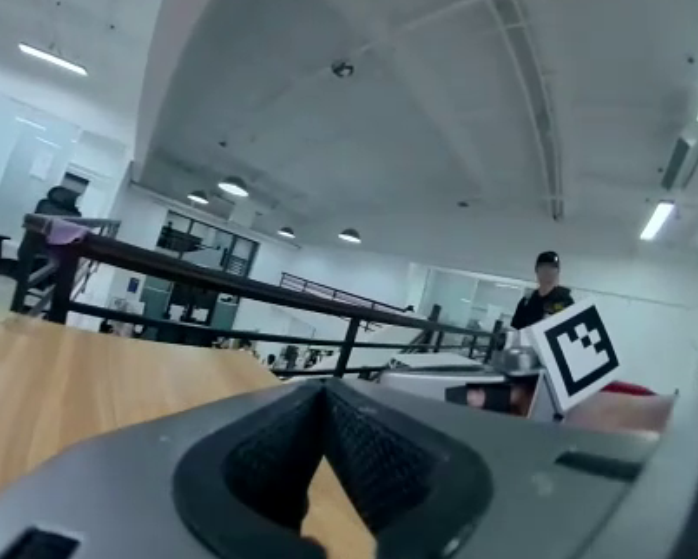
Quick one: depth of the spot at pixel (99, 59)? around 2.348 m
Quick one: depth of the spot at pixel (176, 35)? around 0.897 m
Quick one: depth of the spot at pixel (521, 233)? around 4.853 m
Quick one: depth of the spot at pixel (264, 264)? around 6.586 m
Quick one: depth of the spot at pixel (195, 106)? around 3.481 m
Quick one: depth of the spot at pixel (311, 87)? around 2.946 m
